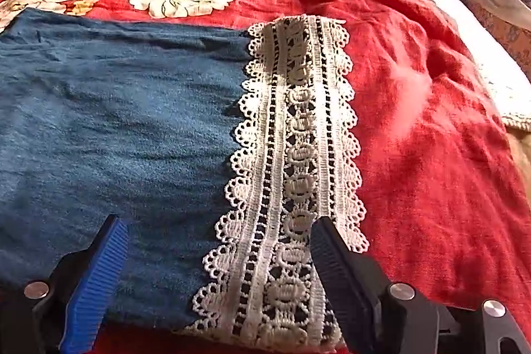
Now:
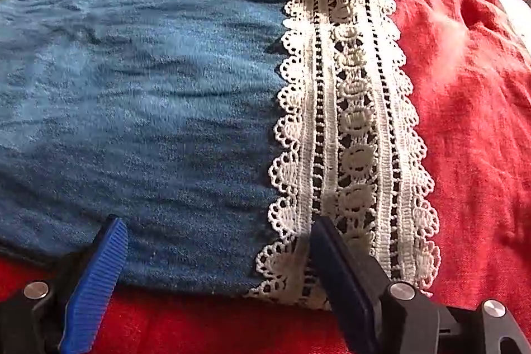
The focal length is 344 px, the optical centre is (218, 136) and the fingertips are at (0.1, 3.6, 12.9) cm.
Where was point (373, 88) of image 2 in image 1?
[319, 154]
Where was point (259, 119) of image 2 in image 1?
[212, 181]
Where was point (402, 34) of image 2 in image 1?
[357, 94]
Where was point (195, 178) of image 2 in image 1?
[150, 236]
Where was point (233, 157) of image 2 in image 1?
[186, 217]
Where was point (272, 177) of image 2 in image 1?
[218, 231]
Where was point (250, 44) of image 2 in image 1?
[210, 106]
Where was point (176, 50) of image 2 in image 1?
[141, 111]
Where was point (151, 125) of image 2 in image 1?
[117, 185]
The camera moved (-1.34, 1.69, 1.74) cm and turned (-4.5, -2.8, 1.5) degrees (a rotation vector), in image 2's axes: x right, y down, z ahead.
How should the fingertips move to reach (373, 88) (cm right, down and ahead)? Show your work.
Same point in image 1: (319, 154)
Lens distortion: too large to triangulate
Estimated depth ~ 14.5 cm
Right of the camera ~ 7.1 cm
Down from the camera ~ -2.2 cm
Offset = (right, down, depth) - fingertips = (7.1, -2.2, 14.5) - (0.1, 3.6, 12.9) = (7.0, -5.8, 1.6) cm
Between the fingers? no
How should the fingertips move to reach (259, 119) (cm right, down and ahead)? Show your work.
Same point in image 1: (212, 181)
Lens distortion: small
With the camera's turn undone = (212, 181) rotated by (4.5, 2.8, -1.5) degrees = (230, 154)
Parallax in y = 154 - 119 = 35 px
Pixels from centre = 154 - 136 = 18 px
Depth = (focal length * move down - pixels from centre * move ahead) / parallax = (344 * 1.69 - 18 * 1.74) / 35 = (581.36 - 31.32) / 35 = 550.04 / 35 = 15.7 cm
Right of the camera = (x - centre x) * depth / focal length = (259 - 218) * 15.7 / 344 = 1.9 cm
Down from the camera = (y - centre y) * depth / focal length = (119 - 136) * 15.7 / 344 = -0.8 cm
Offset = (right, down, depth) - fingertips = (1.9, -0.8, 15.7) - (0.1, 3.6, 12.9) = (1.8, -4.4, 2.8) cm
Between the fingers? no
